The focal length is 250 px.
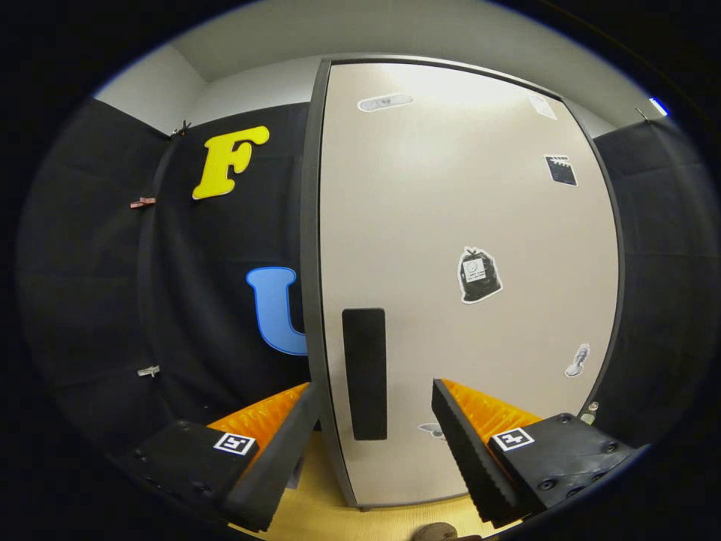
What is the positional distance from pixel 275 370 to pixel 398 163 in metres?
0.676

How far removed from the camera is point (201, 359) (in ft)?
2.048

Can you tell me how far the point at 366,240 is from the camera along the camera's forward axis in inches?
8.76

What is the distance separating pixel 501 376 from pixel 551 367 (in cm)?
8.4

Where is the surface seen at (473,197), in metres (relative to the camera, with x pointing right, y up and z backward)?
(0.113, 0.086, -0.221)

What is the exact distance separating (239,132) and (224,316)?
74.5cm

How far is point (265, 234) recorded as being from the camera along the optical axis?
0.681 meters

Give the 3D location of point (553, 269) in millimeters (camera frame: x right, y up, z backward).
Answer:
(218, 4, -218)

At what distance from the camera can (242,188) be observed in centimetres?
68.8

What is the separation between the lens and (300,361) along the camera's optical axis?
2.098 ft

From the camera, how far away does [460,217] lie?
22.1cm

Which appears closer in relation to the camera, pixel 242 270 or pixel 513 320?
pixel 513 320

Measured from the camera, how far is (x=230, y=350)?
0.637 m

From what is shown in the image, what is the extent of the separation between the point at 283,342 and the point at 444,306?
0.555 meters

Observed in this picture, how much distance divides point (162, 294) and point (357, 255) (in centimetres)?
78.1

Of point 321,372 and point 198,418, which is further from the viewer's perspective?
point 198,418

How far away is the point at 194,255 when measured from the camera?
0.664 m

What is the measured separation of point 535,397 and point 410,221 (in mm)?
296

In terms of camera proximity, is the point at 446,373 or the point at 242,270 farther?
the point at 242,270

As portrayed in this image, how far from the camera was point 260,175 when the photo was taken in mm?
693

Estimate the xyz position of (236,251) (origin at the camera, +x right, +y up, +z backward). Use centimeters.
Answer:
(-37.4, 6.9, -67.4)
